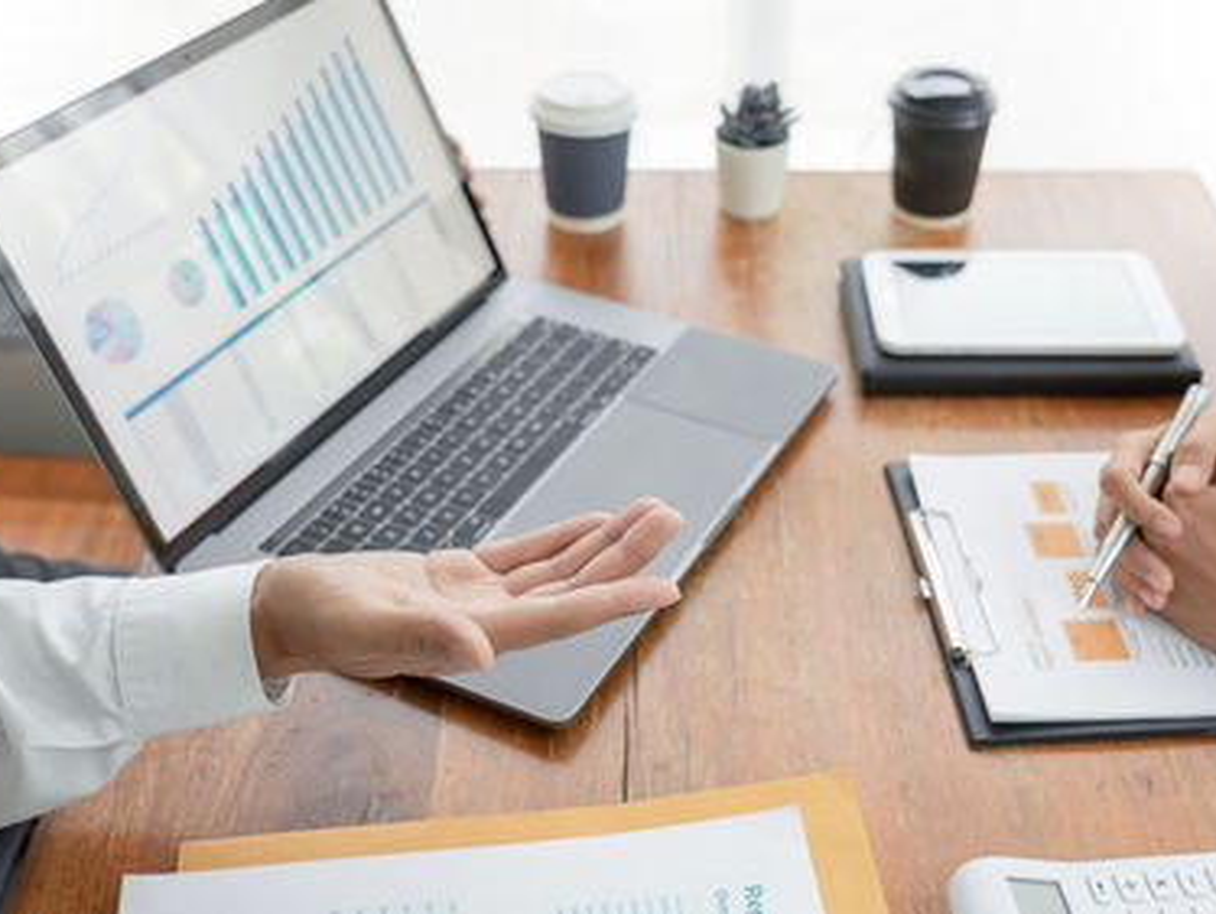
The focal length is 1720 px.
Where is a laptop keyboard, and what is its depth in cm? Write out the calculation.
Pixel: (469, 447)
Endpoints: (281, 554), (629, 343)
Size in the image = sqrt((629 - 281)^2 + (554 - 343)^2) = 407 px
Actual size: about 24.0 cm
Distance = focal length * actual size / size in the image = 1720 * 24.0 / 407 = 101.4 cm
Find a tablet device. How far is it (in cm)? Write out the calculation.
Pixel: (1019, 304)
Endpoints: (869, 297), (1172, 310)
Size in the image = sqrt((1172 - 869)^2 + (310 - 297)^2) = 303 px
Actual size: about 19.7 cm
Distance = focal length * actual size / size in the image = 1720 * 19.7 / 303 = 111.8 cm
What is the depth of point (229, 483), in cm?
95.3
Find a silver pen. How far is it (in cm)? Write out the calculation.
Pixel: (1149, 489)
Endpoints: (1077, 606), (1201, 385)
Size in the image = sqrt((1201 - 1077)^2 + (606 - 385)^2) = 253 px
Actual size: about 14.2 cm
Distance = focal length * actual size / size in the image = 1720 * 14.2 / 253 = 96.5 cm
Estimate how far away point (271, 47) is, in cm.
99.2
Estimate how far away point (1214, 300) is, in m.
1.164
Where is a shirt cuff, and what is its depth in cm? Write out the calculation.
Pixel: (190, 652)
Endpoints: (170, 730), (206, 574)
Size in the image = sqrt((206 - 170)^2 + (730 - 574)^2) = 160 px
Actual size: about 7.5 cm
Distance = focal length * actual size / size in the image = 1720 * 7.5 / 160 = 80.6 cm
